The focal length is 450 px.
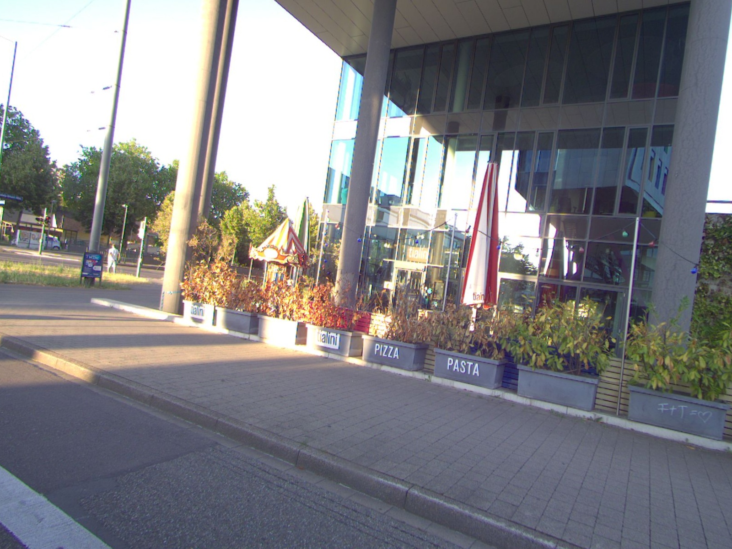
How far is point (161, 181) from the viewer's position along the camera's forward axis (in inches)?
2792

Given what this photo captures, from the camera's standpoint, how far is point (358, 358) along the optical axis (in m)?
7.84

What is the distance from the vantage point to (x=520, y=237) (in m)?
14.9

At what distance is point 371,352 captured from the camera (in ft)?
24.4

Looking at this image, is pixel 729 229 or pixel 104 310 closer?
pixel 104 310

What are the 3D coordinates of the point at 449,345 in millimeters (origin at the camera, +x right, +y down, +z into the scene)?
(1288, 1048, 6797)

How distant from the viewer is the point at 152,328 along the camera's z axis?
915cm

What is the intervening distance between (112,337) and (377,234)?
13.7 metres

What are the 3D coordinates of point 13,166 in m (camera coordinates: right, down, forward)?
(-38.03, -11.20, 51.46)

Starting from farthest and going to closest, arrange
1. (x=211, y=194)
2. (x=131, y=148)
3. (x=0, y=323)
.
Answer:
(x=131, y=148) → (x=211, y=194) → (x=0, y=323)

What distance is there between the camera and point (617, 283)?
13.2 metres

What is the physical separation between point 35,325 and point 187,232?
4427mm

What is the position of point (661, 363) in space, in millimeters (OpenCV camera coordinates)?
(3526, 1024, 5159)

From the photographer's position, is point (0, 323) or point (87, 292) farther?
point (87, 292)

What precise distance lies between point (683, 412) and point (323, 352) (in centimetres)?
540

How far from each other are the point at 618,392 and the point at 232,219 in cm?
4493

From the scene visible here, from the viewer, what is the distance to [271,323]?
8716 mm

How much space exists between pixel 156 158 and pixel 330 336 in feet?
242

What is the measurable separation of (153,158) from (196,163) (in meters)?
68.3

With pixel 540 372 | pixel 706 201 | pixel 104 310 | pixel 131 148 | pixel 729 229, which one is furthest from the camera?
pixel 131 148

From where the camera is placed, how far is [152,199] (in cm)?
6641

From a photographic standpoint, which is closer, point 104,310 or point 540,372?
point 540,372

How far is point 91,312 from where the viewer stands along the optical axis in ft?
34.9
